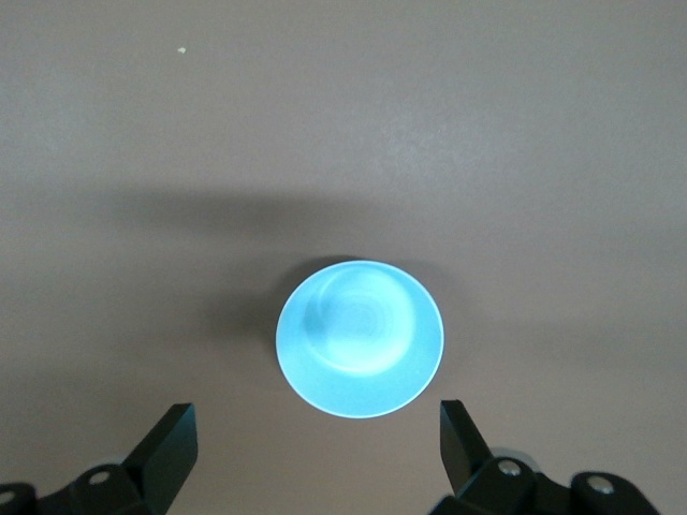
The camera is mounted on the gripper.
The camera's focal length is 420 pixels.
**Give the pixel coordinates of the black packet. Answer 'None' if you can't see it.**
None

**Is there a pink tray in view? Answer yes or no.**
no

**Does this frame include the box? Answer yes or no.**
no

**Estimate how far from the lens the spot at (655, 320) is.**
34.0 cm.

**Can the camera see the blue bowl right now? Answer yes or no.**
yes

